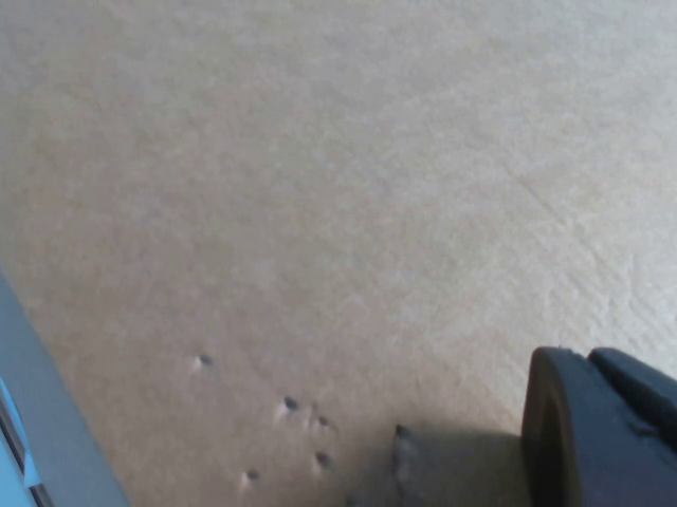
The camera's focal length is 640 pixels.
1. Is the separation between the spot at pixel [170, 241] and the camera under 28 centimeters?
Yes.
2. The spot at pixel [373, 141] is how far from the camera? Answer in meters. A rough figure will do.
About 0.16 meters.
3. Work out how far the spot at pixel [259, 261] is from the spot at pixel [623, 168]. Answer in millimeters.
About 115 millimeters.
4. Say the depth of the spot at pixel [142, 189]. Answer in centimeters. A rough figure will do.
About 14 centimeters.
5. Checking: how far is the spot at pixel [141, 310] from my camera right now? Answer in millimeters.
About 120 millimeters.
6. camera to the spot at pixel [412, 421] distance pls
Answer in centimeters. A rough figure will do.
About 12 centimeters.
